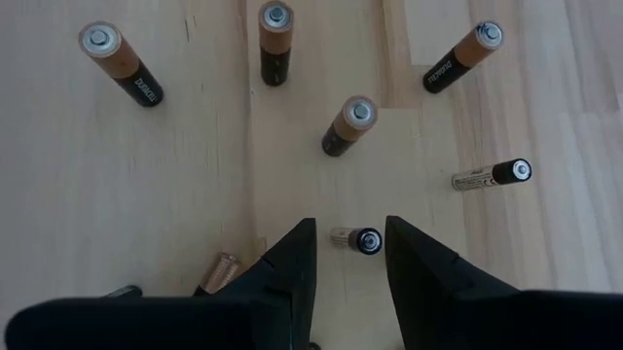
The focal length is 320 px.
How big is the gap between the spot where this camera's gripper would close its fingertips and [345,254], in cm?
5.5

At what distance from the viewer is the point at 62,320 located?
0.036 meters

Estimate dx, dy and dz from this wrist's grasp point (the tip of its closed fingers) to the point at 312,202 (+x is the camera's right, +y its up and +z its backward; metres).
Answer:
(-0.011, 0.005, -0.052)

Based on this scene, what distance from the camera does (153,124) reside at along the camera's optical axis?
6.12 inches

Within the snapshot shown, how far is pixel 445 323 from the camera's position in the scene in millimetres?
62

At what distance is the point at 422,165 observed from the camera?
0.570 ft

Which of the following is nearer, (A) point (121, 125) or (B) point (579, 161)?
(A) point (121, 125)

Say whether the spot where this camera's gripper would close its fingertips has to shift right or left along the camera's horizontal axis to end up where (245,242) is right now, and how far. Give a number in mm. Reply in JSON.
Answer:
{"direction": "left", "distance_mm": 44}

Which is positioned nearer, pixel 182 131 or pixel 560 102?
pixel 182 131

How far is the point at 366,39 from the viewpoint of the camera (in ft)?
0.592

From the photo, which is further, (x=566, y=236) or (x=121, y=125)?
(x=566, y=236)

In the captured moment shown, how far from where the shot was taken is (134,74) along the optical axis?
12.7 cm

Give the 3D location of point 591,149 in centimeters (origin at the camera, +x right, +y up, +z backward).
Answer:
(17.0, 1.7, -19.2)

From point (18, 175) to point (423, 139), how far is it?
200 mm

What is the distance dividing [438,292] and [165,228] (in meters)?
0.127

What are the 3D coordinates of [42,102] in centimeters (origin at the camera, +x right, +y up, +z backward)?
(-12.9, 3.5, -14.9)

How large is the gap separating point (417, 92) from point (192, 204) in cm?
13.5

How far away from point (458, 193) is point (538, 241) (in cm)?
5.4

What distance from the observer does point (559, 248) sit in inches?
7.04

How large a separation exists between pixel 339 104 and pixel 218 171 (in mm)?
73

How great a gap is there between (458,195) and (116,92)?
7.31 inches

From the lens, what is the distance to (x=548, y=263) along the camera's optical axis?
176 mm

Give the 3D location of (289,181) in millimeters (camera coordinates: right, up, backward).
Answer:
(-12, -2, -161)

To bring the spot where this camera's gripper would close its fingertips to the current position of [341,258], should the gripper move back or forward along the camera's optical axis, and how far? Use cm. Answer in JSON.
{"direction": "forward", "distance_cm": 5.0}

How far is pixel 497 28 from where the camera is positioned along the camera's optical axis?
13.5 cm
